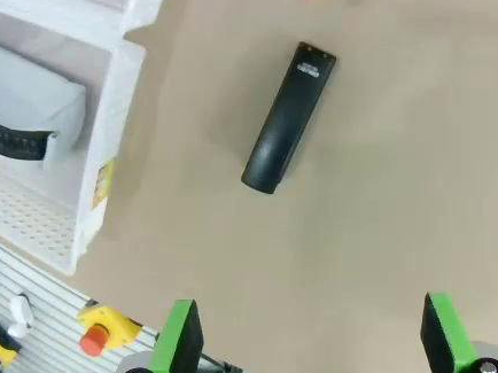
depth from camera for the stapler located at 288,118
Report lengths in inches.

11.7 in

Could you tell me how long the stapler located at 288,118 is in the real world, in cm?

11.6 cm

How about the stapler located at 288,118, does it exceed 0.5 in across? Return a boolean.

True

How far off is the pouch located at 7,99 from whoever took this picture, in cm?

31.2 cm

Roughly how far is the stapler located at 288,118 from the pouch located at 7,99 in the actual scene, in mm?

270 mm

